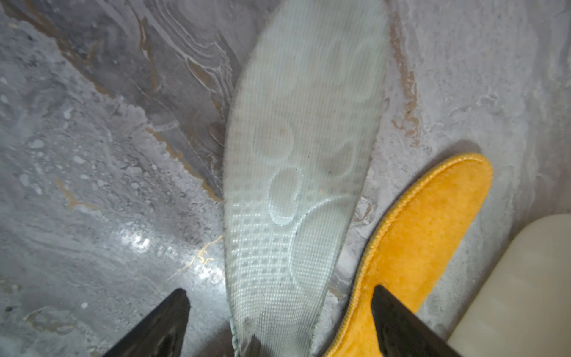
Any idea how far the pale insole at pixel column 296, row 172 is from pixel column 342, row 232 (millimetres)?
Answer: I get 53 mm.
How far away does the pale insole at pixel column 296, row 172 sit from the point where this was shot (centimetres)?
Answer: Roughly 11.9 cm.
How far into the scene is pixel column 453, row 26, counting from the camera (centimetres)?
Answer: It's roughly 12.0 cm from the lens.
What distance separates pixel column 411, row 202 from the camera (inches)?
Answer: I'd say 5.5 in.
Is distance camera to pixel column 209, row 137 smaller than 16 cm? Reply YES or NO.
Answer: YES.
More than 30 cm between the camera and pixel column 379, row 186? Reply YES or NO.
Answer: NO.
